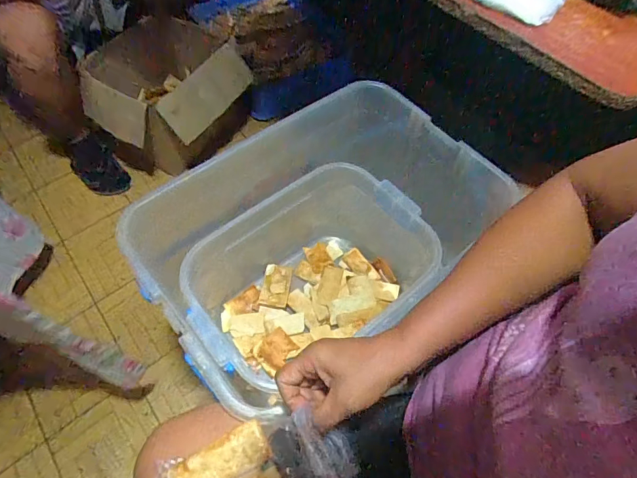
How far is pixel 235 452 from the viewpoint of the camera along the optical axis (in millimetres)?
357

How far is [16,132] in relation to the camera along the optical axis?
1126mm

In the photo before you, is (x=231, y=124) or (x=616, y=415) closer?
(x=616, y=415)

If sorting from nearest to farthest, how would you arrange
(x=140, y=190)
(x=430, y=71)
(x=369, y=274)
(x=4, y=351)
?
(x=430, y=71) → (x=369, y=274) → (x=4, y=351) → (x=140, y=190)

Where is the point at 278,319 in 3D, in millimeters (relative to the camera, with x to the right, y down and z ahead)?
(-68, 136, 687)

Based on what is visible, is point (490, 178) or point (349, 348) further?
point (490, 178)

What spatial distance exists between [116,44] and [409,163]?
112.8 cm

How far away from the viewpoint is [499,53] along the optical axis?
0.46 m

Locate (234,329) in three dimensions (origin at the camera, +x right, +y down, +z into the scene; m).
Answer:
(-0.143, 0.153, 0.684)

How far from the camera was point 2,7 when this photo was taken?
86.7 centimetres

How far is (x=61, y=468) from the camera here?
32.24 inches

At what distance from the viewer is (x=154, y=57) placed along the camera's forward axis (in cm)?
137.6

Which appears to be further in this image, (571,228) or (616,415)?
(571,228)

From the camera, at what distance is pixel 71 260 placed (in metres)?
1.05

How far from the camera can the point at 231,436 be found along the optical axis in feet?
1.19

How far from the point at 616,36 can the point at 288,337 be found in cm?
57.8

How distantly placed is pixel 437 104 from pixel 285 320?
1.362 feet

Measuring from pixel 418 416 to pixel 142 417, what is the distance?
0.72 metres

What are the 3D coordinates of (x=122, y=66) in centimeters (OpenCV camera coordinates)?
(-68.1, -59.8, 139.1)

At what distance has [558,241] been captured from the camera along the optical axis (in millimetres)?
346

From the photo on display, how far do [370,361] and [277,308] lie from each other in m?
0.37

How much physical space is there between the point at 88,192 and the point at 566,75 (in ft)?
3.91

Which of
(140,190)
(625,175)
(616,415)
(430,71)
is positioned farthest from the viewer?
(140,190)
